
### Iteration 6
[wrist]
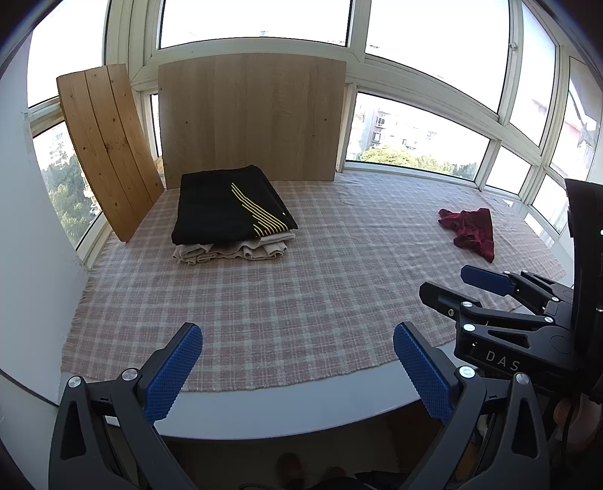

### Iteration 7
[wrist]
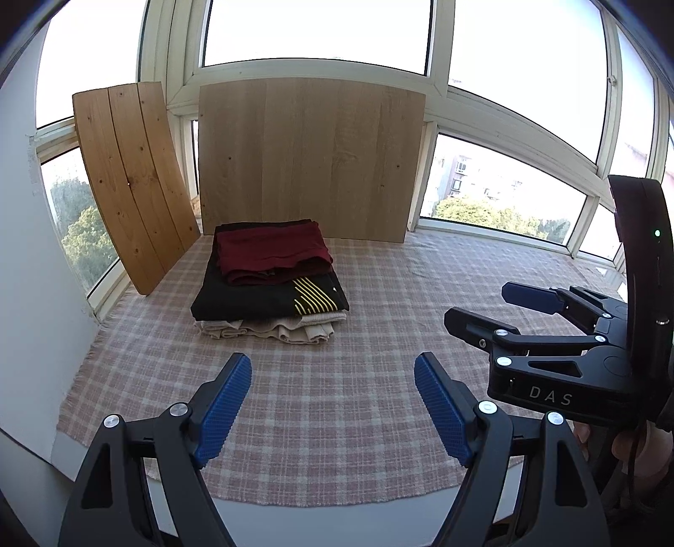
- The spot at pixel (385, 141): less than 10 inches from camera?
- no
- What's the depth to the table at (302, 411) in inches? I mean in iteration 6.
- 10.0 inches
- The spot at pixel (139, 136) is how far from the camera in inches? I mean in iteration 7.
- 14.1 inches
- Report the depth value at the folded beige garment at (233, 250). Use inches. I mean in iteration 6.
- 17.4 inches
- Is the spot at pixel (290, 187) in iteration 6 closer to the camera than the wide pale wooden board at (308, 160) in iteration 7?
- no
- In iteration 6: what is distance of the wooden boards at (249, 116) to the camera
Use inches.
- 22.0 inches
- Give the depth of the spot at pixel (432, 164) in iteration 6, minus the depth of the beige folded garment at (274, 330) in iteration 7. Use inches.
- 19.4 inches
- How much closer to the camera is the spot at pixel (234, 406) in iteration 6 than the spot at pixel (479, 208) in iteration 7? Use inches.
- 19.7 inches
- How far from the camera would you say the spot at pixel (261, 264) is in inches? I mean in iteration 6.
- 17.3 inches
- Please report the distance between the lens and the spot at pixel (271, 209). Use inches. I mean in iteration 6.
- 19.5 inches
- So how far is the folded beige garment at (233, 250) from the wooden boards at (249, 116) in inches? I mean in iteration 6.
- 15.7 inches
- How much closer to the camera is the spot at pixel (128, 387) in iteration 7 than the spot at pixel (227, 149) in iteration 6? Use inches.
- 12.8 inches
